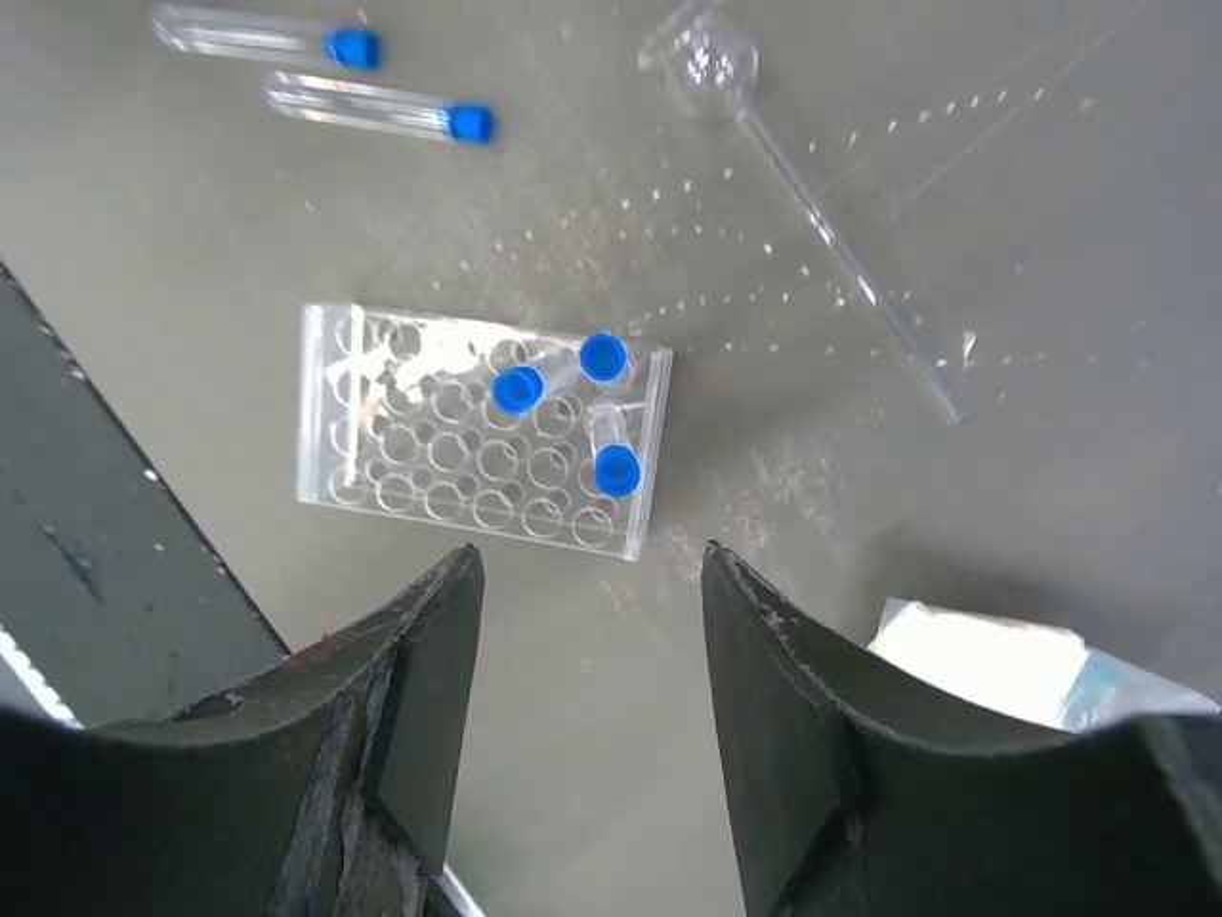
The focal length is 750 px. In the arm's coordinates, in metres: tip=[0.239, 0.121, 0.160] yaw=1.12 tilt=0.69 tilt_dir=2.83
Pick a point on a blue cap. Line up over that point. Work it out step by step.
Blue cap: pixel (354, 48)
Where the gripper would land: (621, 495)
Gap right in the image ≈ -0.107 m
Gap up in the image ≈ 0.146 m
Image right, in the arm's axes = (cos(yaw), sin(yaw)) = (cos(1.12), sin(1.12)) = (0.436, 0.900)
Image up, in the arm's axes = (-sin(yaw), cos(yaw)) = (-0.900, 0.436)
Move = gap right × image right + gap up × image up = -0.107 × (0.436, 0.900) + 0.146 × (-0.900, 0.436) = (-0.178, -0.033) m
Target = tip + move = (0.239, 0.121) + (-0.178, -0.033) = (0.061, 0.088) m
Length of the move = √((-0.178)² + (-0.033)²) = 0.181 m
Lined up before the move (within 0.02 m)? 0.181 ≥ 0.02, so no
